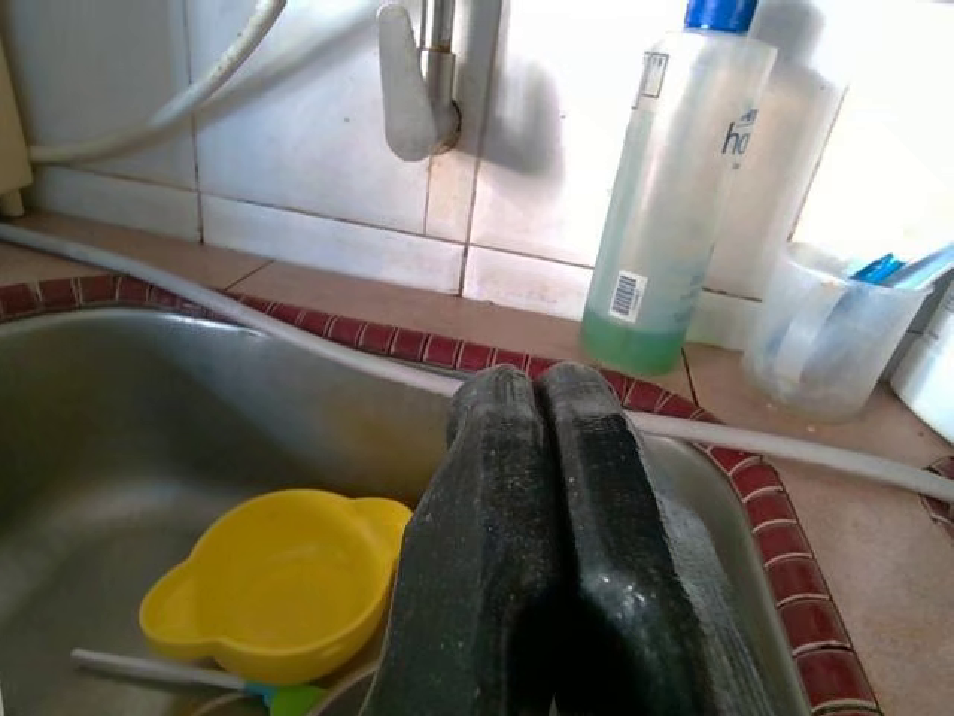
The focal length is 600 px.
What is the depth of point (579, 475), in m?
0.067
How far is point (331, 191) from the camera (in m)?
0.405
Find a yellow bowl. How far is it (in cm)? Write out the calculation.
Location: (270, 589)
Edge pixels: (244, 677), (294, 490)
Apparent size = √((294 - 244)² + (677 - 490)²) = 194 px
Real size ≈ 10.5 cm
Depth = focal length · real size / apparent size = 600 · 10.5 / 194 = 32.5 cm
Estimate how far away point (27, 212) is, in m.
0.436
